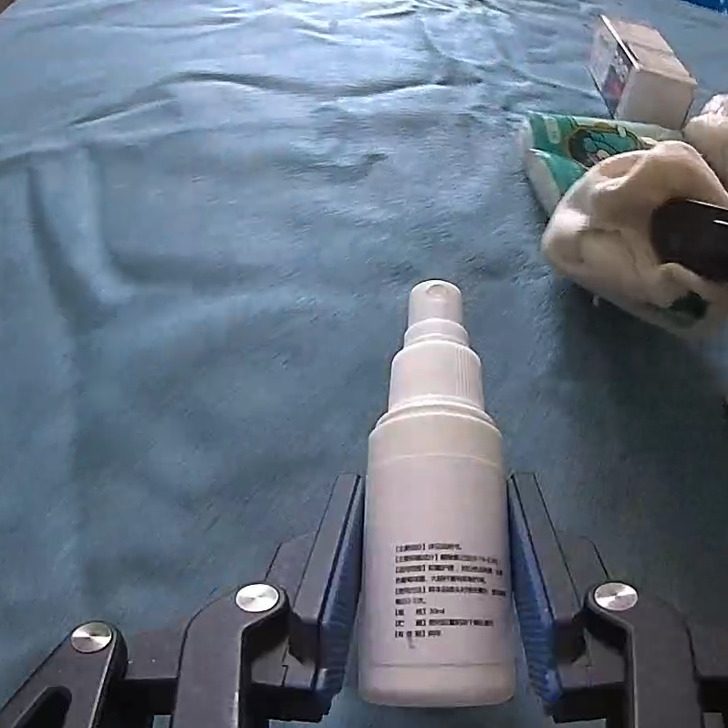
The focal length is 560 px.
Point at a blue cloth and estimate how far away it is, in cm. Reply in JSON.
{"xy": [83, 345], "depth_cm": 15.1}
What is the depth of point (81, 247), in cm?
17.2
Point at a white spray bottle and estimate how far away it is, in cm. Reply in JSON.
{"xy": [438, 576], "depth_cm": 9.4}
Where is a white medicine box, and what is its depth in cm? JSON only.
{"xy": [635, 69], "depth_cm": 23.1}
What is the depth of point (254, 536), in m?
0.129
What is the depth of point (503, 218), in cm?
20.4
